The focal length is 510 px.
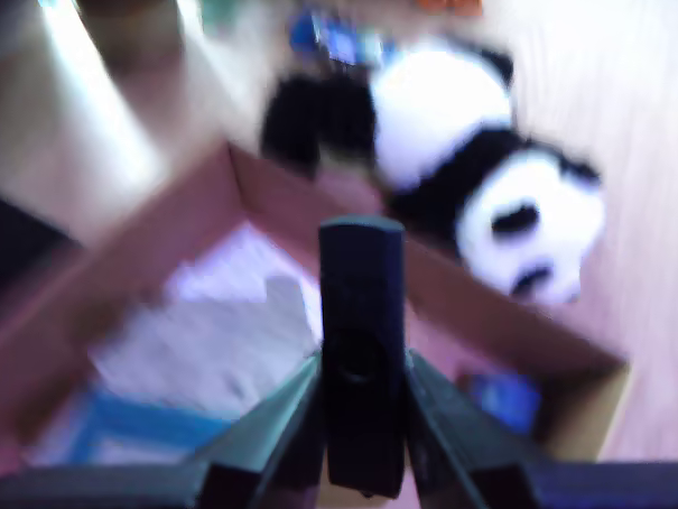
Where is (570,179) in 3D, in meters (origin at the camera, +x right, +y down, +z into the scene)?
(0.111, -0.036, 0.241)

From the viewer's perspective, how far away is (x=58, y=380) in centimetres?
22.7

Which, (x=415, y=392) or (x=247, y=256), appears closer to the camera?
(x=415, y=392)

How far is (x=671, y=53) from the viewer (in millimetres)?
378

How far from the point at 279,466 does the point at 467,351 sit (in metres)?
0.181

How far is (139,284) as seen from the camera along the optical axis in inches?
9.48

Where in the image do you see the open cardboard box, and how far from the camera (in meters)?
(507, 317), 0.213 meters

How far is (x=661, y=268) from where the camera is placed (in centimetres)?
28.1

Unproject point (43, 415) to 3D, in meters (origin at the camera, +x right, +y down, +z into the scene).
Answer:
(-0.132, 0.072, 0.231)

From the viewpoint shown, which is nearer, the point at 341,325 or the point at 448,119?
the point at 341,325

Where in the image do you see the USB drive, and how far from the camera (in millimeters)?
(362, 281), 106 millimeters

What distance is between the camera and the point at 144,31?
13.57 inches

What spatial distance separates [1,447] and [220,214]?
0.460 ft

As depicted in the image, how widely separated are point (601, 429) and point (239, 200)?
19.7 centimetres

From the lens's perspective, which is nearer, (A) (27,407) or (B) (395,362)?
(B) (395,362)

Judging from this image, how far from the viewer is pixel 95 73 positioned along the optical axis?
1.168ft

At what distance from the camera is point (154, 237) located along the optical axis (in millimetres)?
231

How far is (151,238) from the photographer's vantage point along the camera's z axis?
0.753 ft

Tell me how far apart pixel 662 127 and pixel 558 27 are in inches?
4.53
